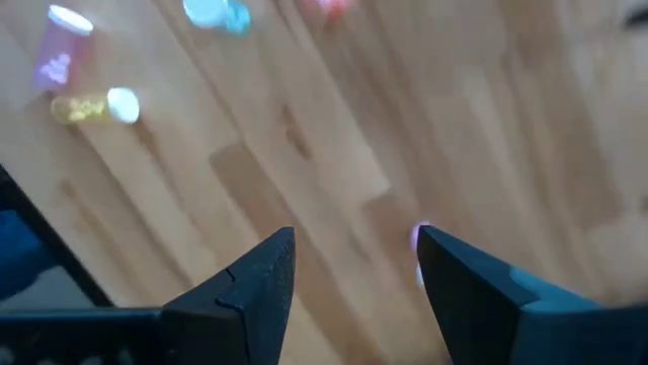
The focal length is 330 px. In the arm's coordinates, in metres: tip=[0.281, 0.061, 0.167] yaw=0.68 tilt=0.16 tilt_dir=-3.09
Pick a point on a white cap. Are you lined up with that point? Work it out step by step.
White cap: at (123, 97)
Spot straight below the gripper: (371, 151)
Gap right in the image ≈ -0.211 m
Gap up in the image ≈ 0.045 m
Image right, in the arm's axes = (cos(yaw), sin(yaw)) = (cos(0.68), sin(0.68)) = (0.778, 0.629)
Image up, in the arm's axes = (-sin(yaw), cos(yaw)) = (-0.629, 0.778)
Move = gap right × image right + gap up × image up = -0.211 × (0.778, 0.629) + 0.045 × (-0.629, 0.778) = (-0.192, -0.098) m
Goal = tip + move = (0.281, 0.061) + (-0.192, -0.098) = (0.089, -0.037) m
Distance to move = √((-0.192)² + (-0.098)²) = 0.216 m
Lined up (within 0.02 m)? 0.216 ≥ 0.02, so no
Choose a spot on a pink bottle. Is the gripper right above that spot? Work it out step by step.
Pink bottle: at (68, 30)
Spot straight below the gripper: (371, 151)
Gap right in the image ≈ -0.247 m
Gap up in the image ≈ 0.097 m
Image right, in the arm's axes = (cos(yaw), sin(yaw)) = (cos(0.68), sin(0.68)) = (0.778, 0.629)
Image up, in the arm's axes = (-sin(yaw), cos(yaw)) = (-0.629, 0.778)
Move = gap right × image right + gap up × image up = -0.247 × (0.778, 0.629) + 0.097 × (-0.629, 0.778) = (-0.253, -0.080) m
Goal = tip + move = (0.281, 0.061) + (-0.253, -0.080) = (0.028, -0.019) m
Distance to move = √((-0.253)² + (-0.080)²) = 0.265 m
Lined up (within 0.02 m)? 0.265 ≥ 0.02, so no
